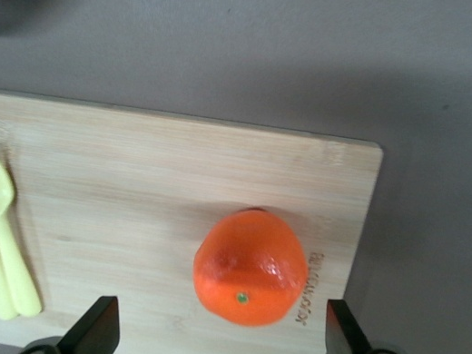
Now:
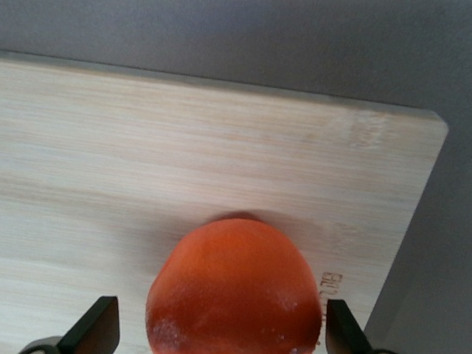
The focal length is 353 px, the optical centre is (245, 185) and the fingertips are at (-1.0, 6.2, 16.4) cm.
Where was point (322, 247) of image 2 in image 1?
[309, 233]
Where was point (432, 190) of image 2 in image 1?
[380, 193]
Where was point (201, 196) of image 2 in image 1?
[229, 196]
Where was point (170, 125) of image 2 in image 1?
[211, 150]
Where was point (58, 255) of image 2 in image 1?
[126, 240]
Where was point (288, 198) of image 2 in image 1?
[285, 198]
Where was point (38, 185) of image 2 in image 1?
[121, 189]
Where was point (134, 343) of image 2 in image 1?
[172, 313]
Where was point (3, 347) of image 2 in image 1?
[70, 318]
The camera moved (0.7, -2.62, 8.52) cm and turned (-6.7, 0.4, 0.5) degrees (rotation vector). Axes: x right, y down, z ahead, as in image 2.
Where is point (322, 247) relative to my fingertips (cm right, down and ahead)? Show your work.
In image 1: (309, 233)
Lens distortion: small
With the camera's turn undone = (309, 233) rotated by (6.7, -0.4, -0.5) degrees = (306, 191)
Disparity in y = 191 − 247 = -56 px
Pixels from centre = 191 − 185 = 6 px
Depth = (focal length × move down − pixels from centre × move ahead) ÷ disparity = (353 × (-2.62) − 6 × 8.52) ÷ (-56) = (-924.86 − 51.12) ÷ (-56) = -975.98 ÷ (-56) = 17.4 cm
Right of the camera = (x − centre x) × depth ÷ focal length = (322 − 245) × 17.4 ÷ 353 = 3.8 cm
Down from the camera = (y − centre y) × depth ÷ focal length = (247 − 185) × 17.4 ÷ 353 = 3.1 cm
From the fingertips = (right, down, depth) − fingertips = (3.8, 3.1, 17.4) − (-1.0, 6.2, 16.4) = (4.8, -3.1, 1.0) cm
If I closed now, would that point be between the fingertips? no
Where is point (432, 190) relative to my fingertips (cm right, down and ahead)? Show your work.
In image 1: (380, 193)
Lens distortion: small
With the camera's turn undone = (380, 193) rotated by (6.7, -0.4, -0.5) degrees = (378, 150)
Disparity in x = 378 − 432 = -54 px
Pixels from centre = 378 − 245 = 133 px
Depth = (focal length × move right − pixels from centre × move ahead) ÷ disparity = (353 × 0.7 − 133 × 8.52) ÷ (-54) = (247.1 − 1133.16) ÷ (-54) = -886.06 ÷ (-54) = 16.4 cm
Right of the camera = (x − centre x) × depth ÷ focal length = (432 − 245) × 16.4 ÷ 353 = 8.7 cm
Down from the camera = (y − centre y) × depth ÷ focal length = (190 − 185) × 16.4 ÷ 353 = 0.2 cm
From the fingertips = (right, down, depth) − fingertips = (8.7, 0.2, 16.4) − (-1.0, 6.2, 16.4) = (9.7, -6.0, 0.0) cm
If I closed now, would that point be between the fingertips? no
